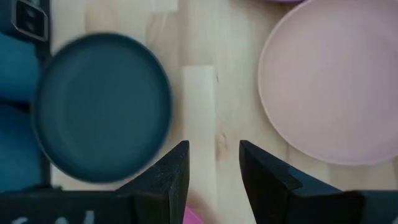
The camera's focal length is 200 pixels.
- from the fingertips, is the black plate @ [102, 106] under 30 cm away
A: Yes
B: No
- A
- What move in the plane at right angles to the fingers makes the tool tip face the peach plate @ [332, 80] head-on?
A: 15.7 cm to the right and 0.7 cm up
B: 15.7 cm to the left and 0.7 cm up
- A
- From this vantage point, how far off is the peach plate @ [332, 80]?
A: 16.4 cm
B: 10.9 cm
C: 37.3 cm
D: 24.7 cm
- D
